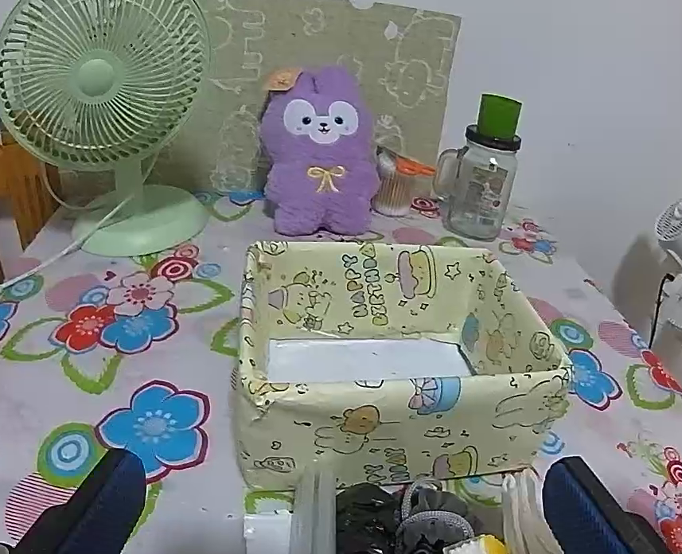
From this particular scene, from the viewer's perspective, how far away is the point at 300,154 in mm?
566

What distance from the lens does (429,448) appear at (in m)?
0.274

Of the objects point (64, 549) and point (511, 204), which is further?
point (511, 204)

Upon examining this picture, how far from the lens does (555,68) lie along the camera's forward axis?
2.155ft

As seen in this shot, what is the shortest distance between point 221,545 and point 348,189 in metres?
0.426

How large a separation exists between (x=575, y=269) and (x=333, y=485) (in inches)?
18.88

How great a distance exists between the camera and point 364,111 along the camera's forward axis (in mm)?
602

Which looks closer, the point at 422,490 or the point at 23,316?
the point at 422,490

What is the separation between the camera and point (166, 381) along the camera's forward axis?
1.193 ft

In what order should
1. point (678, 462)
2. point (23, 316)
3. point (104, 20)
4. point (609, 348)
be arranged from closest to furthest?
point (678, 462), point (104, 20), point (23, 316), point (609, 348)

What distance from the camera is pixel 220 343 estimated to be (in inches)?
16.06

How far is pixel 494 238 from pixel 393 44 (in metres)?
0.299

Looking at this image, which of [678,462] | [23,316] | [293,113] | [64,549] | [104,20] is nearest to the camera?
[64,549]

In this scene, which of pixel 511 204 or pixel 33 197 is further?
pixel 511 204

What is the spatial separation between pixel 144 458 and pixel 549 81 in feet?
2.384

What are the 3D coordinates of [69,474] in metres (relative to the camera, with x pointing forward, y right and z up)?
(0.276, -0.185, -0.130)

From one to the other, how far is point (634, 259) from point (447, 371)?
710 mm

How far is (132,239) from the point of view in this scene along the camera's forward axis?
20.53 inches

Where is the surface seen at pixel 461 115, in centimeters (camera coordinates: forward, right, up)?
(68.4, 17.7, 24.2)

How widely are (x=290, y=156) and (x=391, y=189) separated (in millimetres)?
152

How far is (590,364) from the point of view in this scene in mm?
430

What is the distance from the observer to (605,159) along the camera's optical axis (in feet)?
2.455

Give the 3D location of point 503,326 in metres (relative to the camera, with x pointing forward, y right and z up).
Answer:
(0.348, 0.120, -0.036)
